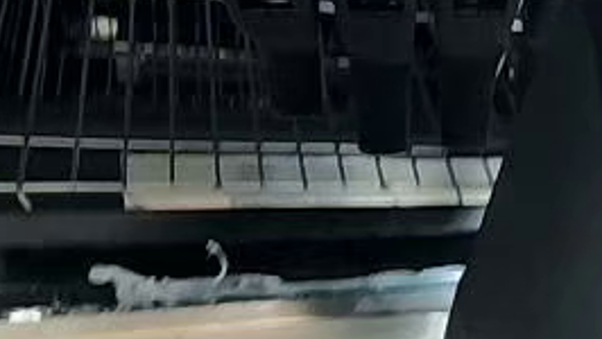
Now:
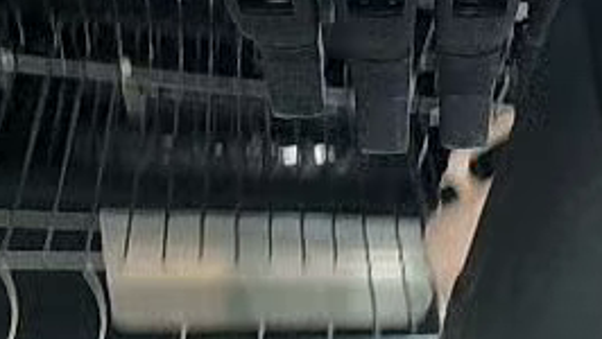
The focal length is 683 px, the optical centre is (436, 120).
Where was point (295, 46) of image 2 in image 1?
on the gripper
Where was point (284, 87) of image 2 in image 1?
on the gripper
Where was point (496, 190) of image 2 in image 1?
on the gripper
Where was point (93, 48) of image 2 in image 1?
out of view
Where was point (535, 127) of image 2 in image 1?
on the gripper
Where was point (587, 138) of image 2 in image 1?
on the gripper
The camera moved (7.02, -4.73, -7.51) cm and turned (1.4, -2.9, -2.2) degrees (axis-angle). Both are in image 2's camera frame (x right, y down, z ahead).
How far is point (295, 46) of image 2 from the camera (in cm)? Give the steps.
Match in image 1: it moves with the camera, so can't triangulate
Depth ≈ 13.8 cm
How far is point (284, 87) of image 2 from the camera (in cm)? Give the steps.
Match in image 1: it moves with the camera, so can't triangulate
Depth ≈ 15.6 cm
